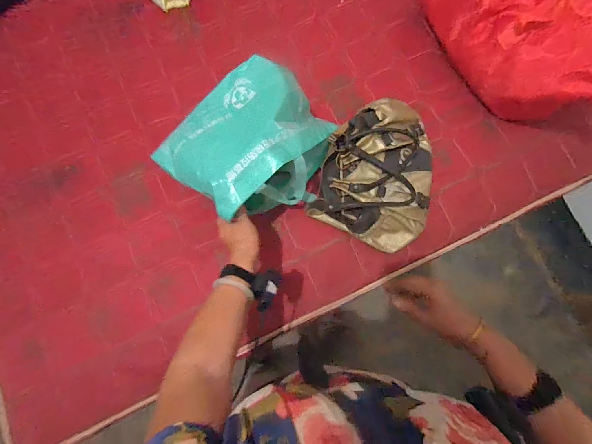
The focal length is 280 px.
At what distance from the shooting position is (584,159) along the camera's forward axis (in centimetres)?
67.5

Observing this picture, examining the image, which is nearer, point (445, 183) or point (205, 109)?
point (205, 109)

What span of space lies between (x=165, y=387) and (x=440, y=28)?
0.922 meters

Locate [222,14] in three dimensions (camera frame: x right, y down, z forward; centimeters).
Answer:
(-22.7, -64.0, 86.9)

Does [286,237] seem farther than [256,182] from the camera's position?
Yes

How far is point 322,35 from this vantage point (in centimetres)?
82.8

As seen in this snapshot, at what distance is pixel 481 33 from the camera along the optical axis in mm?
639

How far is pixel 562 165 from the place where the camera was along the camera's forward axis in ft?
2.302

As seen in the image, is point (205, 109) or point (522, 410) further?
point (205, 109)

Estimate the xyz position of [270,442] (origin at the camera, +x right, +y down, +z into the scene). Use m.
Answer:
(-0.023, 0.203, 0.259)

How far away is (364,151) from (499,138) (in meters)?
0.368

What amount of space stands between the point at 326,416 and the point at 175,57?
3.246 ft

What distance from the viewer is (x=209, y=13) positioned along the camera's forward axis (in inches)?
34.47

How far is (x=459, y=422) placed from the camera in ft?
0.956

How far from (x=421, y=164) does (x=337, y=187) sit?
0.728ft

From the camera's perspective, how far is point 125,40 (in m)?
0.874

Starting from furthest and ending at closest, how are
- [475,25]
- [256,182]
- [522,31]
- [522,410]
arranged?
[475,25] → [522,31] → [256,182] → [522,410]

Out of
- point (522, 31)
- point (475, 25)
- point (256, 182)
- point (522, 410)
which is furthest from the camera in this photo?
point (475, 25)

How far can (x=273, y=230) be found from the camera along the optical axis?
69.8 cm

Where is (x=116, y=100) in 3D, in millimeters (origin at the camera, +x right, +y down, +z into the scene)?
(-520, -353, 818)

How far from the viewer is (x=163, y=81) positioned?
846 mm

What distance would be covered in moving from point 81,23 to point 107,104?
0.315 meters

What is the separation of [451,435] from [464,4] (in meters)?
0.821
